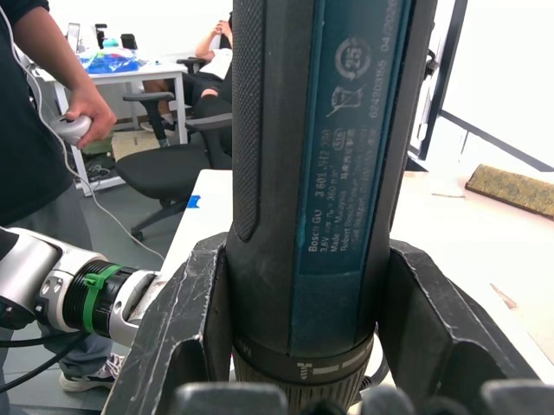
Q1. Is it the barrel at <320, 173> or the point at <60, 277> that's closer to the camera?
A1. It's the barrel at <320, 173>.

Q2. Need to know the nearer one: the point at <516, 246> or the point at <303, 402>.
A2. The point at <303, 402> is the nearer one.

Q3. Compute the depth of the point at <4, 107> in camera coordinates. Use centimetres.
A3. It's about 56.4cm away.

